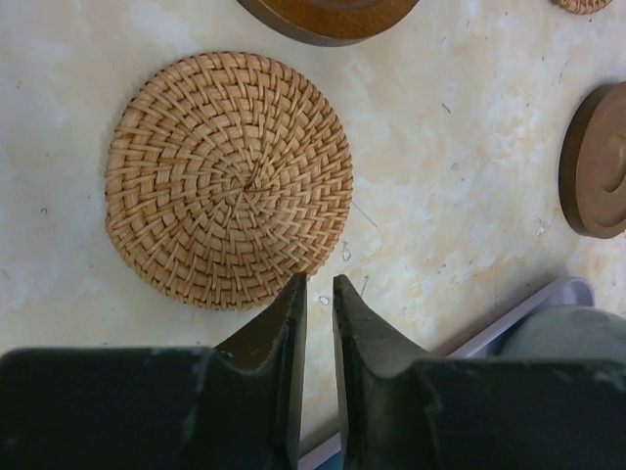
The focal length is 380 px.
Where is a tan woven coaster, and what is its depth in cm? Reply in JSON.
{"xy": [229, 191], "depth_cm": 14.3}
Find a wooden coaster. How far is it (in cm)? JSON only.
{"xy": [592, 170], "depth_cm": 25.4}
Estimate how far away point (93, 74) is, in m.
0.121
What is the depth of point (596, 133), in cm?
24.7
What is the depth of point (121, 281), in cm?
13.6
